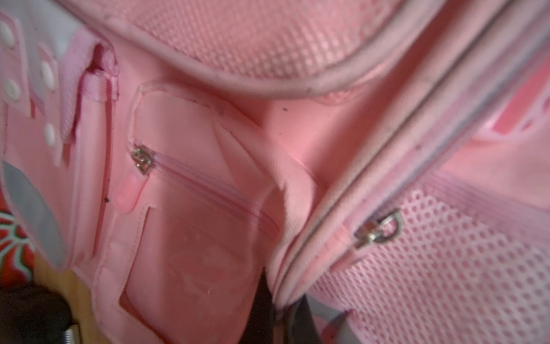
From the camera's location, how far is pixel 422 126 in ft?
0.162

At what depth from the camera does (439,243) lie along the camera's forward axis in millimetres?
64

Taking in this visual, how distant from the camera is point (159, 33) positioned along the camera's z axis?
0.064m

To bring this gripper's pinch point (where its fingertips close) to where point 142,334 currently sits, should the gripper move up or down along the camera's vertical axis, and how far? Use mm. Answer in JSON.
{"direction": "down", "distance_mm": 55}

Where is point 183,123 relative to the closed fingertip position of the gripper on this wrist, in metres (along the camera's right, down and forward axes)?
(-0.046, -0.070, 0.000)

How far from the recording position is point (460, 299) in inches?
2.58

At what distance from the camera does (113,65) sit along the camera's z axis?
10.6 centimetres

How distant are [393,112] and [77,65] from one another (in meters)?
0.153

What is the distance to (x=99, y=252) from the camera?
5.88 inches

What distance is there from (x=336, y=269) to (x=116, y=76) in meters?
0.149

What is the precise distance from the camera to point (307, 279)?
7.0 centimetres

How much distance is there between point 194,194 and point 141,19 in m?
0.071

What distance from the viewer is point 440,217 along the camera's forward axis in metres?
0.063

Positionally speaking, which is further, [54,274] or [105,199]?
[54,274]

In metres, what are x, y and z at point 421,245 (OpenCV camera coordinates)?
(0.050, 0.026, 0.067)

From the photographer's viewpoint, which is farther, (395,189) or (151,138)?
(151,138)

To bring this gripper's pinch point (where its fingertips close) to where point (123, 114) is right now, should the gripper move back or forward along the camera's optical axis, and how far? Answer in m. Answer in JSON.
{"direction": "forward", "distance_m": 0.021}

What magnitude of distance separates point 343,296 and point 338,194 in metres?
0.053

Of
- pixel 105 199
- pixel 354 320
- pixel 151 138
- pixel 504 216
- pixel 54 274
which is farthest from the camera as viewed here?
pixel 54 274

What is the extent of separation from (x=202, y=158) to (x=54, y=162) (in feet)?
0.428

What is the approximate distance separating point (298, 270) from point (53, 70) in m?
0.166

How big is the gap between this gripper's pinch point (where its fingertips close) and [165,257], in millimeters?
75

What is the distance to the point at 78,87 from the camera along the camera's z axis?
0.108 meters

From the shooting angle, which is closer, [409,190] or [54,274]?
[409,190]

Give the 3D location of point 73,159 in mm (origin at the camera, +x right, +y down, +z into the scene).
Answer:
(-140, -3, 131)

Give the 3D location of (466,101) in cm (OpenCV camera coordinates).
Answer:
(4.5, -1.4, 4.6)

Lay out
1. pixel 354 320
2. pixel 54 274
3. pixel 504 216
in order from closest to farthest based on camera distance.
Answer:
pixel 504 216
pixel 354 320
pixel 54 274
